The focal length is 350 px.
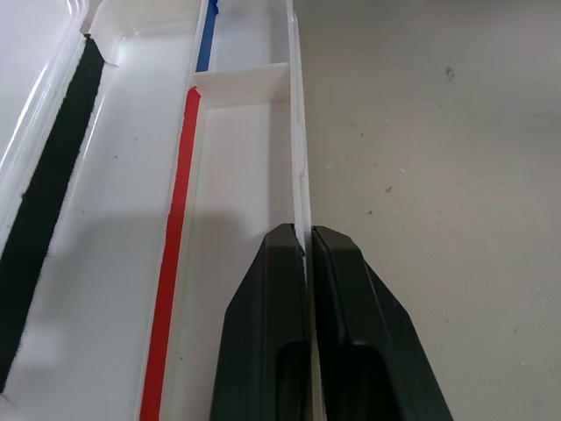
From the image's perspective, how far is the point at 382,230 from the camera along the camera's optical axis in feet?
0.364

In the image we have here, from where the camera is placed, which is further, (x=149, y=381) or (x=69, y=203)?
(x=69, y=203)

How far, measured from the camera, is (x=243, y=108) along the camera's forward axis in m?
0.138

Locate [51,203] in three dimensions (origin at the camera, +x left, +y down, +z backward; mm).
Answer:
(80, -3, -120)

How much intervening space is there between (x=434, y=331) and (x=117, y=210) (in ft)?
0.357

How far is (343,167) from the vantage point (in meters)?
0.123

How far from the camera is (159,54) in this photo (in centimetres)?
15.8

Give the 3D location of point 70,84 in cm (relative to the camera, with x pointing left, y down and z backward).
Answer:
(8.3, -5.1, -13.7)

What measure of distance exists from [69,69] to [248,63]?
72mm

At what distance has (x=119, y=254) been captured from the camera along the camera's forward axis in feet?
0.370

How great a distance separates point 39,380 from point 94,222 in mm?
50

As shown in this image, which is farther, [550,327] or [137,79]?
[137,79]

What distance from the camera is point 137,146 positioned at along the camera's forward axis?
134 millimetres

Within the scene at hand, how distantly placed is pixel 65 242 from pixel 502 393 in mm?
139

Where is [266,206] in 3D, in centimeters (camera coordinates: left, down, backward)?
(0.4, -0.2, -11.7)

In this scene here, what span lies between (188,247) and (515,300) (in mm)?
99

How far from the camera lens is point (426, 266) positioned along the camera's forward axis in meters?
0.104

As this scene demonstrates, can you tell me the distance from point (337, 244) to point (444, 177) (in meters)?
0.062

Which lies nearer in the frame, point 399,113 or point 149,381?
point 149,381

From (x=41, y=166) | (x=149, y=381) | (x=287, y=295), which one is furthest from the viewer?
(x=41, y=166)

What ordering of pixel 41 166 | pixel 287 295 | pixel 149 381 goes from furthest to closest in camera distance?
pixel 41 166 → pixel 149 381 → pixel 287 295

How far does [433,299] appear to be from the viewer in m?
0.100

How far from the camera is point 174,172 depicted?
121mm
